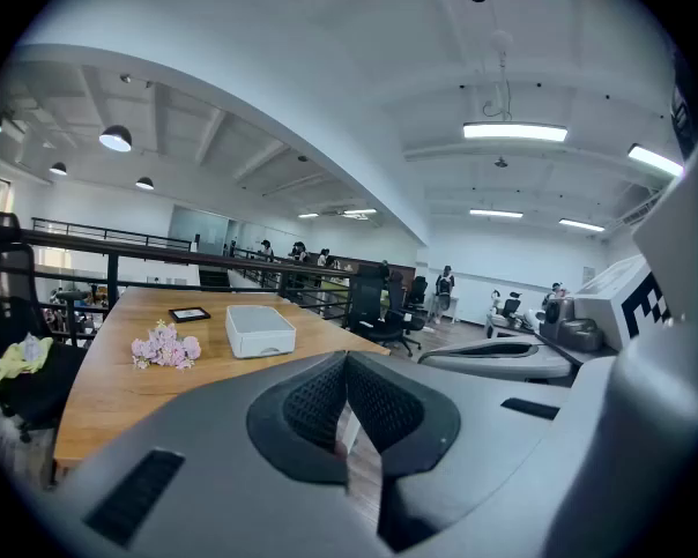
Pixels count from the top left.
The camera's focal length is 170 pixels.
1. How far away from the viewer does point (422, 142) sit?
275.8 cm
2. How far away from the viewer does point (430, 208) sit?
516.2 cm
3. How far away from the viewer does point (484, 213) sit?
376.4 cm
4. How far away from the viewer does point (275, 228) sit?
579.0 cm
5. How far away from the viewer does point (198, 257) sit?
95.0 cm
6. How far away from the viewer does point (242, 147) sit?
313.6 cm
